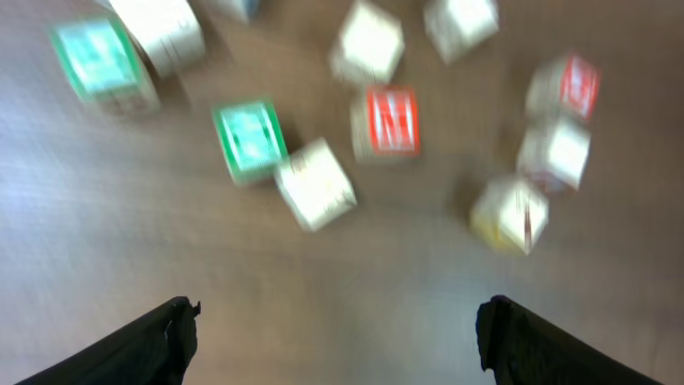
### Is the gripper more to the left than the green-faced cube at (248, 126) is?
Nope

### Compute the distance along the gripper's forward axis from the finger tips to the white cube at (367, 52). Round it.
Estimated 14 cm.

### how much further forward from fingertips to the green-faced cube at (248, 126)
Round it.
Around 10 cm to go.

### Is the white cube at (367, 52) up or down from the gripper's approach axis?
The gripper should go up.

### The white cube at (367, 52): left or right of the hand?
Confirmed: right.

